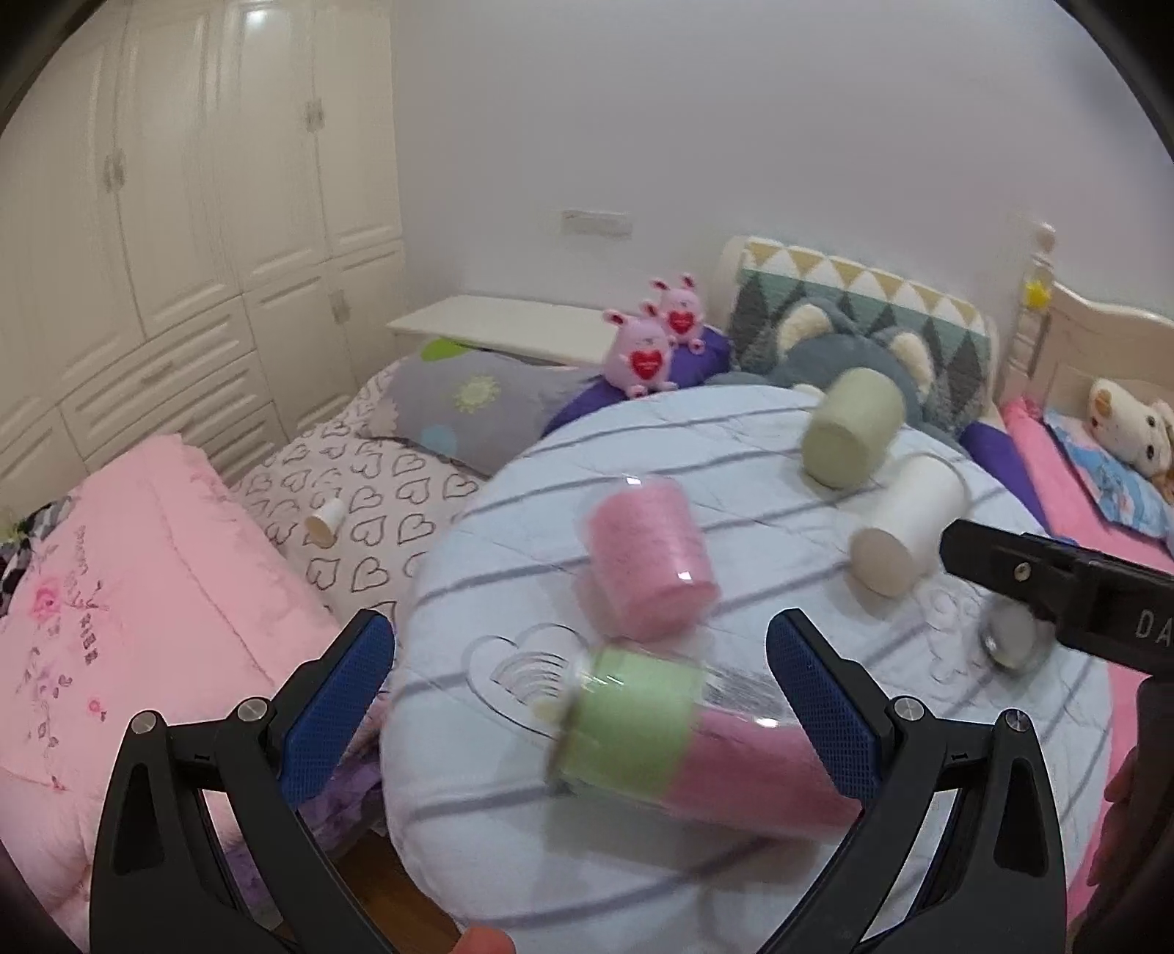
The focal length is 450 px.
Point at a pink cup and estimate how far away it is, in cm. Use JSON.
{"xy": [646, 544], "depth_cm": 21.5}
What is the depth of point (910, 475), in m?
0.243
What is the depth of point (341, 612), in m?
0.725
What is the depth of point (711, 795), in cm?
12.2
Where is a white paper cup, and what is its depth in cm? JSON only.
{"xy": [894, 548], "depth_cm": 21.7}
